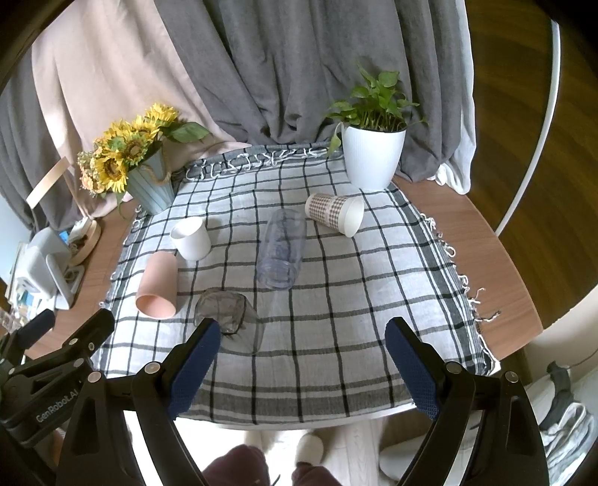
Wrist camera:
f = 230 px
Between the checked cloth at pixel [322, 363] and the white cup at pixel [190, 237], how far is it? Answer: 29.7 cm
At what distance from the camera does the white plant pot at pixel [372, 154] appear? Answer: 42.1 cm
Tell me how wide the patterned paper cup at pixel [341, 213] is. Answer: 6.0 cm
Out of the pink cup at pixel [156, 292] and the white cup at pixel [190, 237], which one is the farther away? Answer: the white cup
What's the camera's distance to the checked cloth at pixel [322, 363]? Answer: 28.8 cm
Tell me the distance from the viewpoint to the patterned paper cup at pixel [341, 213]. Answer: 38.1 cm
